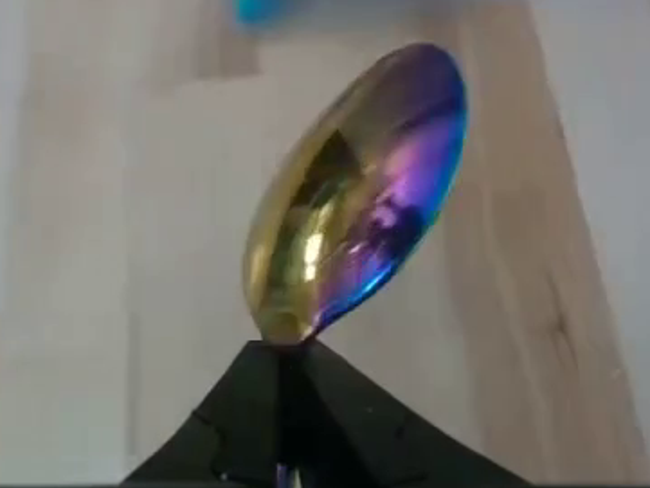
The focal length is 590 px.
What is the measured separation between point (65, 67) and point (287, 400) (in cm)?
17.2

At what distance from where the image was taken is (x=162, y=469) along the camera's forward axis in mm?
58

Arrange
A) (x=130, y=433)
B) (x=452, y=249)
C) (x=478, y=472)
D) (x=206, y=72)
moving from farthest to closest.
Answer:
(x=206, y=72) → (x=452, y=249) → (x=130, y=433) → (x=478, y=472)

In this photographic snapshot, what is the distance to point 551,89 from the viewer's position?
7.72 inches

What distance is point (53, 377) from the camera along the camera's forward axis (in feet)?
0.532

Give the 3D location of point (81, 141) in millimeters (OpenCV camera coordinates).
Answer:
(-84, -36, 192)

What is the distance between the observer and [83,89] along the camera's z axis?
0.658 feet

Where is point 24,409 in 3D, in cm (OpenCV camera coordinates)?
(-8.8, 4.9, 15.8)

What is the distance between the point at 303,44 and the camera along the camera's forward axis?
20.5 centimetres

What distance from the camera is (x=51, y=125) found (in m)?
0.195

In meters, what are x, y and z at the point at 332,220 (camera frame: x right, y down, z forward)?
(0.001, -0.004, 0.113)

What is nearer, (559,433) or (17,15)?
(559,433)

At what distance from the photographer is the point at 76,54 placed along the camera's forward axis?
0.206m

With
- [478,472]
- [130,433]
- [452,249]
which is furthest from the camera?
[452,249]

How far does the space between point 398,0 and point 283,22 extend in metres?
0.040

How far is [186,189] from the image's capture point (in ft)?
0.606

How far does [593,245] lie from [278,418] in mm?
132

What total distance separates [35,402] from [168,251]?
0.060 m

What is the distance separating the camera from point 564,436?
0.516 feet

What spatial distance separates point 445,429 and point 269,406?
9.5 cm

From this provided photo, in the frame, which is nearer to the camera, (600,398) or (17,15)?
(600,398)

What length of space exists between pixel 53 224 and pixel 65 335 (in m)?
0.039

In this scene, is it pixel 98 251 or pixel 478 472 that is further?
pixel 98 251
